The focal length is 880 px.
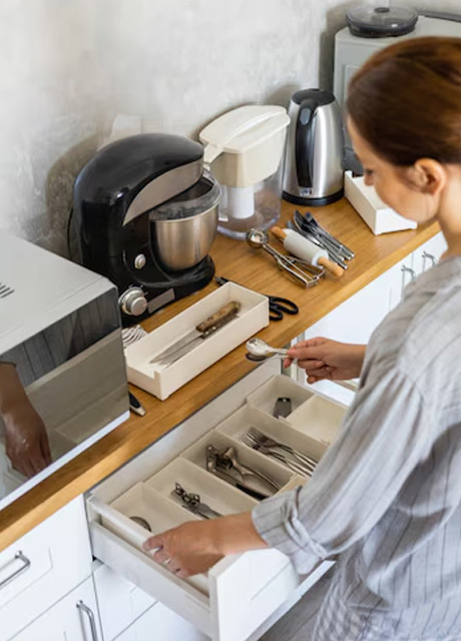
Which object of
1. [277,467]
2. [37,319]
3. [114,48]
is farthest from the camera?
[114,48]

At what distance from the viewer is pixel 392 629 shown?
3.77ft

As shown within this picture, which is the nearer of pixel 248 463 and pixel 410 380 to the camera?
pixel 410 380

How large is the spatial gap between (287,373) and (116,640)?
1.89ft

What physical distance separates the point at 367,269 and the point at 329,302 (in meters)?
0.14

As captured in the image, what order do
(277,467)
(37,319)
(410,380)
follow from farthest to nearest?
(277,467)
(37,319)
(410,380)

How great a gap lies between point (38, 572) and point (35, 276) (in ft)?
1.45

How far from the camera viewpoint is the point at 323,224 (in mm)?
1877

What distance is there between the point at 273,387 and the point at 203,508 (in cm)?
30

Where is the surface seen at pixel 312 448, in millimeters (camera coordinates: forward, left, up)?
(1434, -133, -208)

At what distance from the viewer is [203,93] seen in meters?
1.85

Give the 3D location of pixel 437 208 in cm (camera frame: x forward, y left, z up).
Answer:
(91, -21, 11)

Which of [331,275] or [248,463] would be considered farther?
[331,275]

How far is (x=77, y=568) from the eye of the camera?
137 centimetres

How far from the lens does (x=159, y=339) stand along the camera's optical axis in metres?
1.51

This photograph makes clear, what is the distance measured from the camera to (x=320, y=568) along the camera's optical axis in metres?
1.94

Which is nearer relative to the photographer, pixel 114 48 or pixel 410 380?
pixel 410 380

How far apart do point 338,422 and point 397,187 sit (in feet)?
2.23

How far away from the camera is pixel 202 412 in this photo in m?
1.47

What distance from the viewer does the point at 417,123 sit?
0.83m

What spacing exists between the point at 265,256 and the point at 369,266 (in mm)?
207

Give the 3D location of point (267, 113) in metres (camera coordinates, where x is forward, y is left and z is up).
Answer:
(1.83, -0.08, 0.43)

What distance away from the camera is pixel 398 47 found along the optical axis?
86 cm
